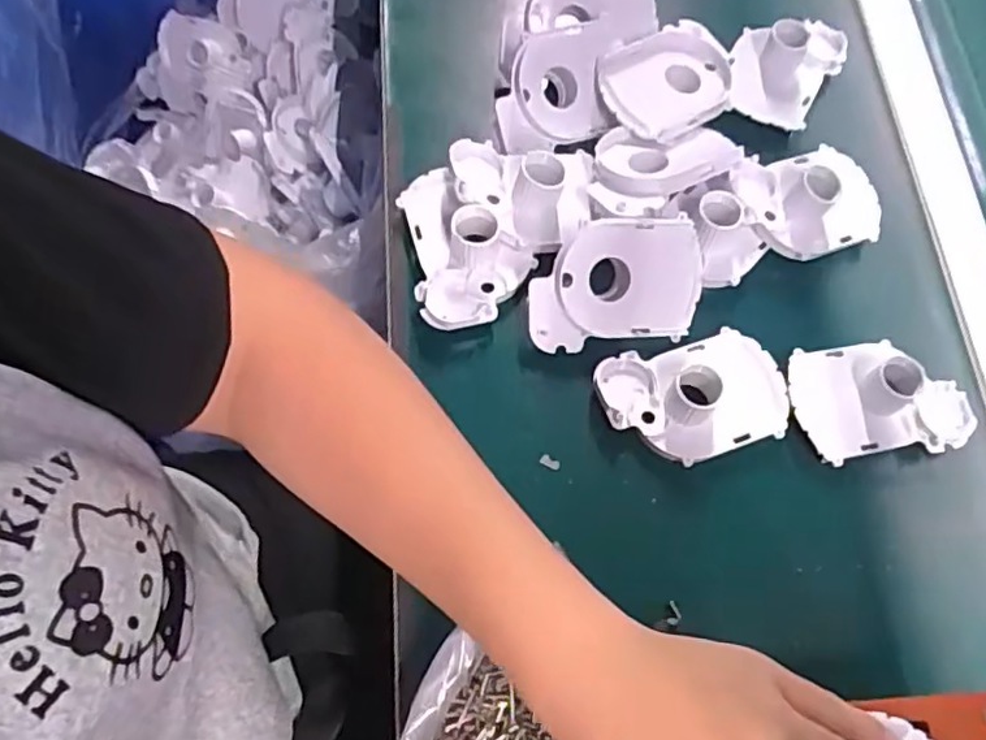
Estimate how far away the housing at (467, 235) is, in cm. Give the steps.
Endpoints: (451, 147), (497, 316)
Actual size ≈ 10.0 cm
Size in pixels = √((497 − 451)² + (316 − 147)²) = 175 px
Focal length ≈ 730 px
Distance from the camera = focal length × actual size / size in pixels = 730 × 10.0 / 175 = 41.7 cm
